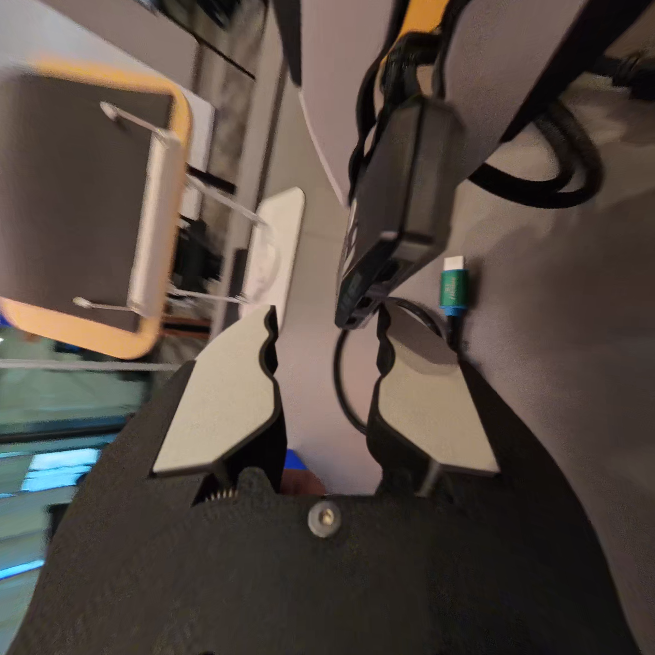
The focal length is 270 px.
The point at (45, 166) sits 34.9 centimeters from the camera.
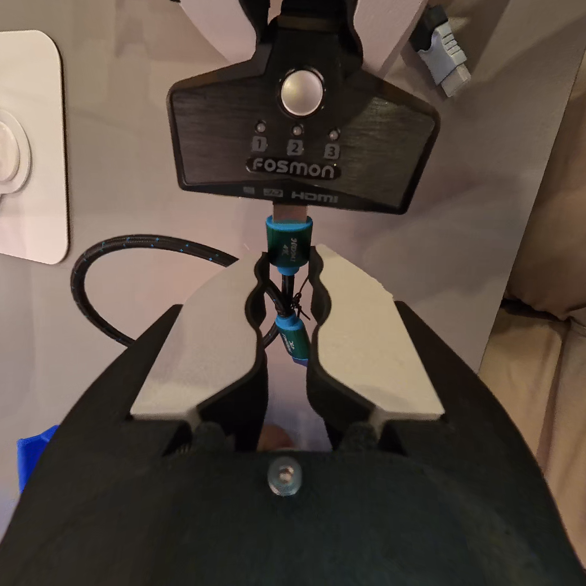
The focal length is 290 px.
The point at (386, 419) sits 6.4 centimeters from the camera.
